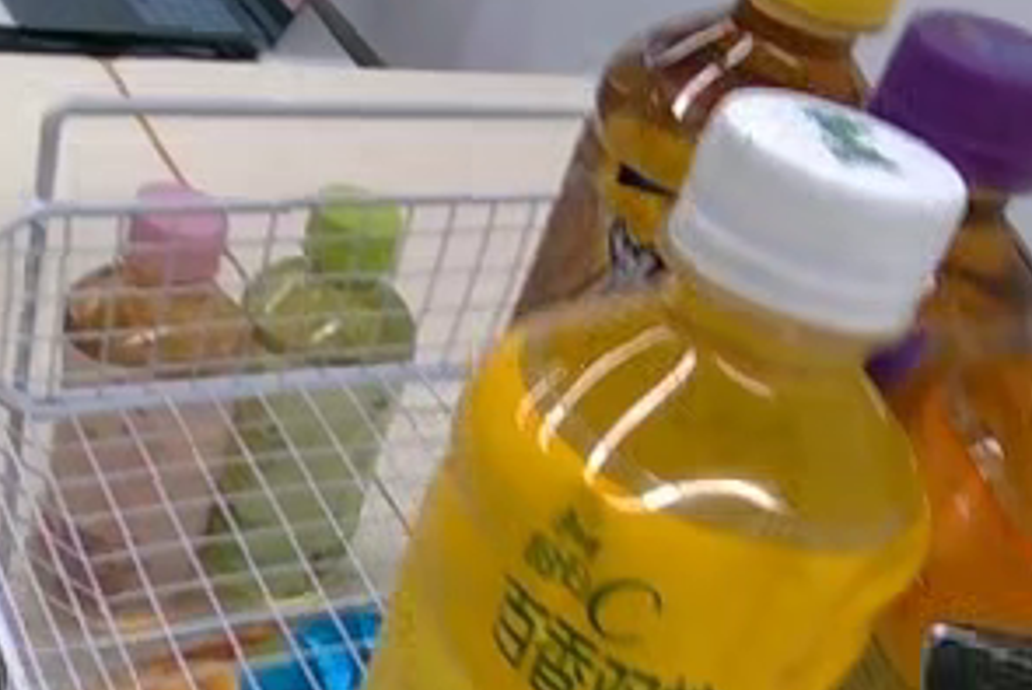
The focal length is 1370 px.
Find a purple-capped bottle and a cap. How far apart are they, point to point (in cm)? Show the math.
Purple-capped bottle: at (977, 89), depth ≈ 22.0 cm
Cap: at (816, 211), depth ≈ 15.4 cm
Gap in the image plane ≈ 6.1 cm
Depth gap = 22.0 - 15.4 = 6.6 cm
Straight-line distance = sqrt(gap in the image plane^2 + depth gap^2) = sqrt(6.1^2 + 6.6^2) = 9.0 cm
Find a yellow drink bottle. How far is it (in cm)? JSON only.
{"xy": [676, 516], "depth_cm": 16.6}
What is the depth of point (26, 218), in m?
0.309
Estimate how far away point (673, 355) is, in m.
0.173
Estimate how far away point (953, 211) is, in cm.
15.9
